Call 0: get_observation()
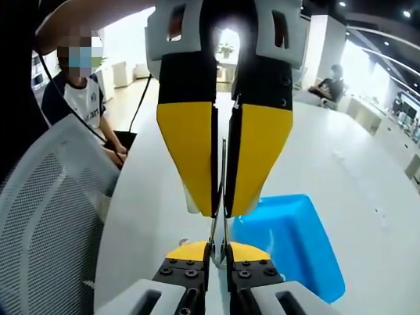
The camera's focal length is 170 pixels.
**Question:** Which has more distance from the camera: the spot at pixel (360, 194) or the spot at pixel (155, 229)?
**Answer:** the spot at pixel (360, 194)

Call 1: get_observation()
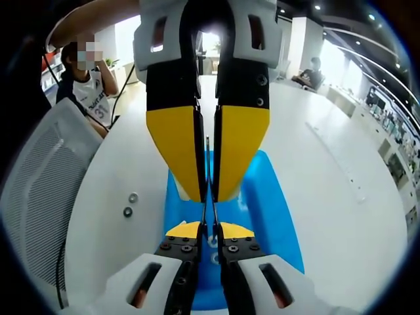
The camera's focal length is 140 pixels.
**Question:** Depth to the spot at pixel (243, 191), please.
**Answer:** approximately 19.0 cm

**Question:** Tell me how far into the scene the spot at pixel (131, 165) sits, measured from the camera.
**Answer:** approximately 21.6 cm

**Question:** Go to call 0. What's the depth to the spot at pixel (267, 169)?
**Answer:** approximately 6.1 cm

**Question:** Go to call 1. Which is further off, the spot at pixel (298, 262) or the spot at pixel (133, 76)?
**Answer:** the spot at pixel (133, 76)

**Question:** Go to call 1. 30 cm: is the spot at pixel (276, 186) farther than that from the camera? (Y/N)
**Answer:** N

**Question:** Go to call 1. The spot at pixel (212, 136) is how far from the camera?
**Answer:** approximately 27.4 cm

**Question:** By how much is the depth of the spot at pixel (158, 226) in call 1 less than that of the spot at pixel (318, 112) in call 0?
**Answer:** 54.9 cm

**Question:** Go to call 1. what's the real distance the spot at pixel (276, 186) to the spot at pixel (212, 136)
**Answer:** approximately 16.9 cm

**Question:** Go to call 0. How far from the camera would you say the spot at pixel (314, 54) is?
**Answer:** approximately 268.2 cm

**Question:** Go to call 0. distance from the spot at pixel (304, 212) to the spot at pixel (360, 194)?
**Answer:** approximately 24.3 cm

